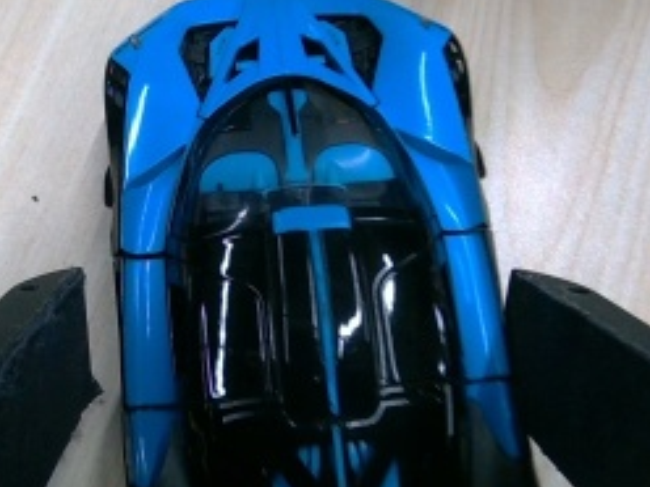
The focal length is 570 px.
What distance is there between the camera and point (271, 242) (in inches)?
3.01

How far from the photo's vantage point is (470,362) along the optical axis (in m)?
0.083

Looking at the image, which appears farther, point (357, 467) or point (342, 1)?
point (342, 1)

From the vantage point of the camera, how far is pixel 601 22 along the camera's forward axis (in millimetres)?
145

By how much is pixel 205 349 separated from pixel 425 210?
0.038 metres

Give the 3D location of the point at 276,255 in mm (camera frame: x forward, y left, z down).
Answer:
(76, 7, 2)

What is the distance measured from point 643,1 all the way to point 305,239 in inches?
4.70

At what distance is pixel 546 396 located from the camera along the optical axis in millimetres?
85

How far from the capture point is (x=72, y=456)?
0.337ft

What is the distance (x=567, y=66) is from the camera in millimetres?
141

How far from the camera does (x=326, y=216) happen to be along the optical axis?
0.256 feet

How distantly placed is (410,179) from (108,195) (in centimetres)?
6.5

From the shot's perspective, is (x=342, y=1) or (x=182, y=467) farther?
(x=342, y=1)

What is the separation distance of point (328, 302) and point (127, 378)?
1.21 inches

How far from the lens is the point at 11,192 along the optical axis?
11.6cm

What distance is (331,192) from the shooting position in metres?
0.083

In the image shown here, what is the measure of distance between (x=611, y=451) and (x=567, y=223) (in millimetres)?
64

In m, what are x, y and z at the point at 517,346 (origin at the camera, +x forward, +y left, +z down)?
(0.092, -0.029, 0.016)

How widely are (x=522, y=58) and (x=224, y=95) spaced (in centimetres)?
8.3

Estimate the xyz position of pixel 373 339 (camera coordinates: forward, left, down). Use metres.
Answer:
(0.076, -0.006, 0.013)
